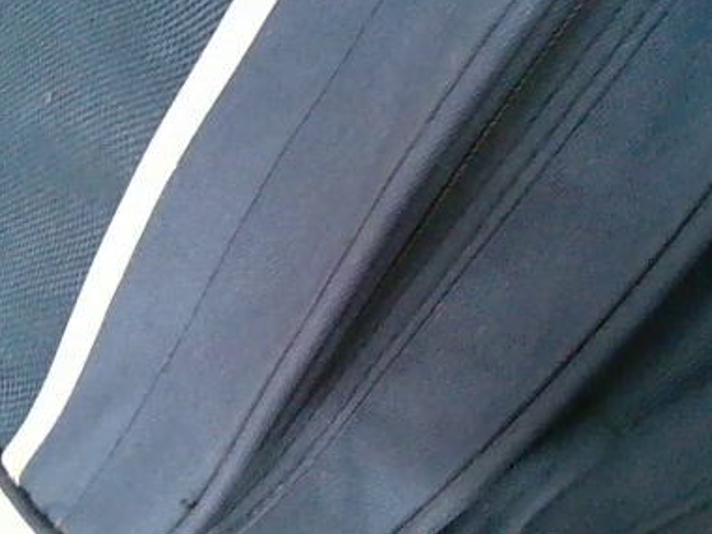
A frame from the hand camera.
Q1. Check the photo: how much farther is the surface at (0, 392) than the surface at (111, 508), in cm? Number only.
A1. 2.9

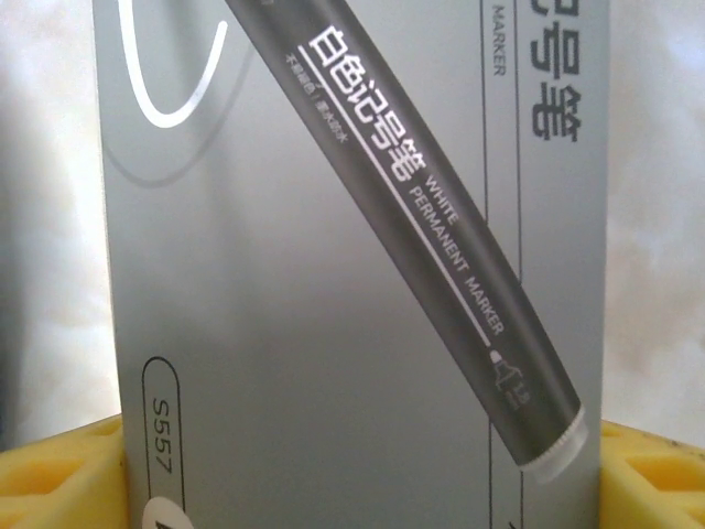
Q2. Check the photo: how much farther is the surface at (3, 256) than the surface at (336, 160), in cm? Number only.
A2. 4.8

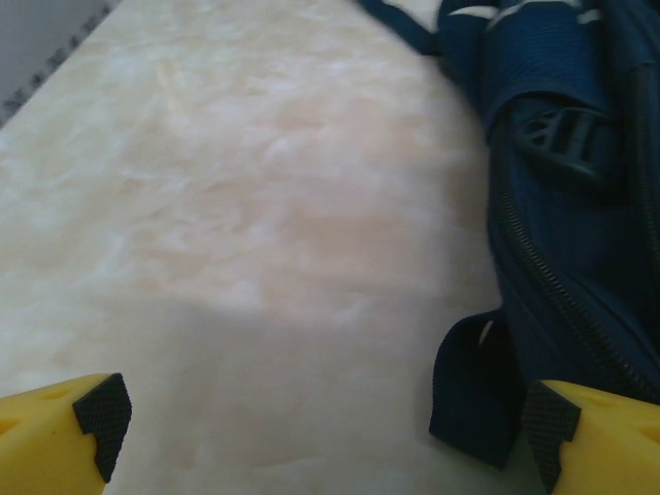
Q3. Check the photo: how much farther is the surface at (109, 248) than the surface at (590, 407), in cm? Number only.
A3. 12.1

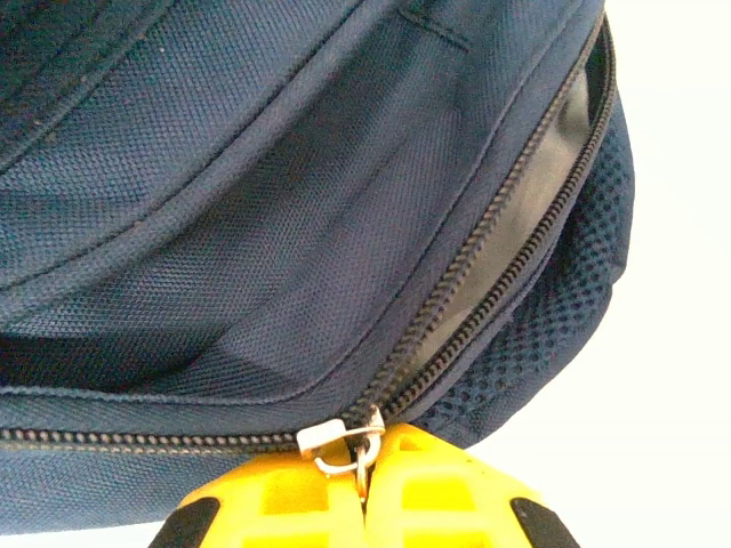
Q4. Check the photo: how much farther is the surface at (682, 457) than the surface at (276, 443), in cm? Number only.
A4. 9.2

